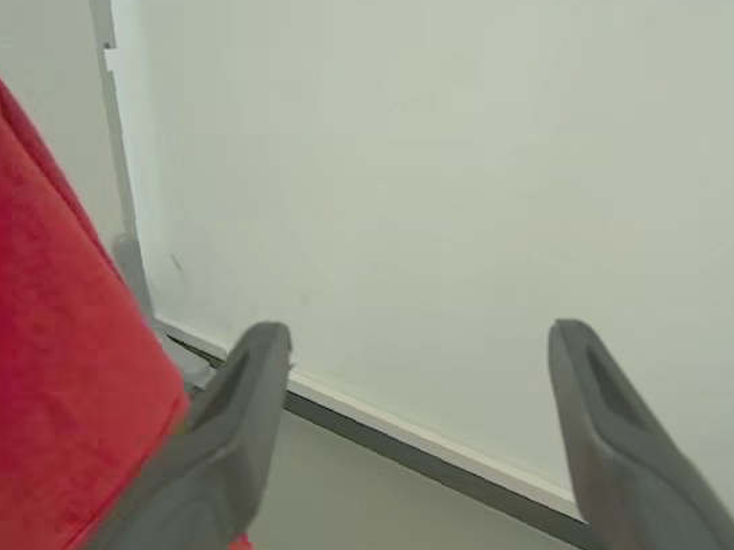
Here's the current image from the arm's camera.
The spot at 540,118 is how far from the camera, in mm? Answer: 617
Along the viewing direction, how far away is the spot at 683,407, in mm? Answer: 588
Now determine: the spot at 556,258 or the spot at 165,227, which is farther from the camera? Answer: spot at 165,227
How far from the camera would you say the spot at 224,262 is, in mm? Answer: 993
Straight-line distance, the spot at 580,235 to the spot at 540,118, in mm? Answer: 119
